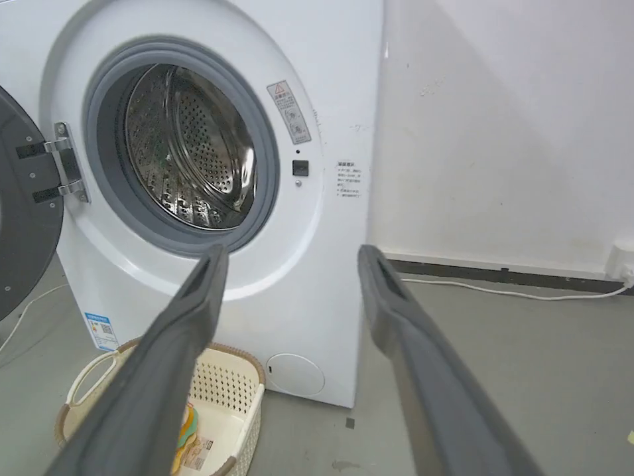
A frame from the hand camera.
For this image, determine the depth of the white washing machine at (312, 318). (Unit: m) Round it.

0.54 meters

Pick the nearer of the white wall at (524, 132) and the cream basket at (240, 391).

the cream basket

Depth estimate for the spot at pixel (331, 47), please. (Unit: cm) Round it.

36 centimeters

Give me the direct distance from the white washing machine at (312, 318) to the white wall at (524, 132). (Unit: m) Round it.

0.72 meters

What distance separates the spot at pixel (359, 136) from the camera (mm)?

395 millimeters

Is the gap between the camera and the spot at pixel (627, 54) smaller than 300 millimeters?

no

